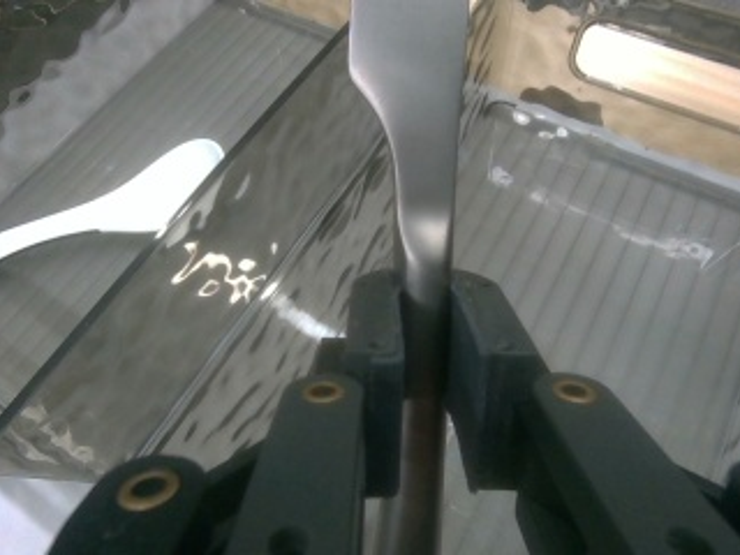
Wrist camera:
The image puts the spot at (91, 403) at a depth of 15.8 cm.
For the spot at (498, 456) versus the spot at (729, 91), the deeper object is the spot at (729, 91).
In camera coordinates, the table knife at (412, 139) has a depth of 8.5 cm.
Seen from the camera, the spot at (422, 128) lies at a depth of 8.5 cm.
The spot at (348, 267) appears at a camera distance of 18.4 cm.
